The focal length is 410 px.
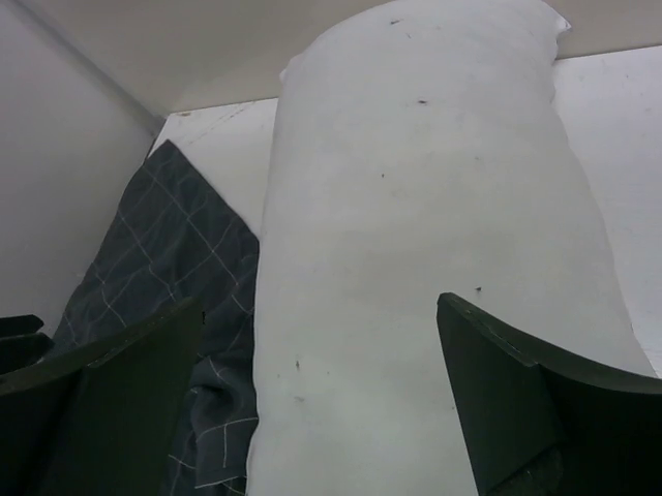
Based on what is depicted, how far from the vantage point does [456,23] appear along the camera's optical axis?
1.175 ft

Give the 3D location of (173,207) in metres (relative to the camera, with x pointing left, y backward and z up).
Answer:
(0.278, -0.720, 0.074)

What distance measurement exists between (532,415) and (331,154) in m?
0.279

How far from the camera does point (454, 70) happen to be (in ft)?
1.085

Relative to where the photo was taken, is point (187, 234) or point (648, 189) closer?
point (648, 189)

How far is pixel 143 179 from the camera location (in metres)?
0.814

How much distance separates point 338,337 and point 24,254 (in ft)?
2.482

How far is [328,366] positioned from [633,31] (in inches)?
19.29

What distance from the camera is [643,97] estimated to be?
1.428ft

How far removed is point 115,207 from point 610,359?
938 millimetres

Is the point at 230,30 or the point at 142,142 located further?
the point at 142,142

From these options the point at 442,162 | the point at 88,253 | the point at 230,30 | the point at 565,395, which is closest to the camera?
the point at 565,395

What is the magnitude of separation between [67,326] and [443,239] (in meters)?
0.725

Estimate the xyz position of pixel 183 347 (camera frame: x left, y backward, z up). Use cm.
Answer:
(4.7, -13.0, -3.2)

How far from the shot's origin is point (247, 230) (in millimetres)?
603

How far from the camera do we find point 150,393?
107 millimetres

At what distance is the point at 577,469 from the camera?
65 millimetres

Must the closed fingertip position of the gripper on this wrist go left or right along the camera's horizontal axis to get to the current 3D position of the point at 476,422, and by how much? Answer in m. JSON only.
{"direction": "right", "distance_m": 0.045}

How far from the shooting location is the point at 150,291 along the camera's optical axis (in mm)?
645

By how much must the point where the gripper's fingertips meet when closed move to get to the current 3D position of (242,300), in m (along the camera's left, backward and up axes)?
(0.111, -0.388, -0.048)

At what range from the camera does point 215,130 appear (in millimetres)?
770

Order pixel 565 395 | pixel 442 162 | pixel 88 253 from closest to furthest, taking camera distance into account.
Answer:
pixel 565 395, pixel 442 162, pixel 88 253

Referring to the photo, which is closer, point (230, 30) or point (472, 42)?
point (472, 42)

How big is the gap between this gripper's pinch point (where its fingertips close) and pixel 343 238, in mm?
149

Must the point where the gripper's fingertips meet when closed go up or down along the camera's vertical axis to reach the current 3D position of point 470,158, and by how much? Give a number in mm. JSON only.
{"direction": "up", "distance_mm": 84}

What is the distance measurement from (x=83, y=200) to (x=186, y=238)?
1.115 ft

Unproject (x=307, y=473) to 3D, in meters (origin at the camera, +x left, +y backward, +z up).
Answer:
(0.014, -0.240, -0.134)
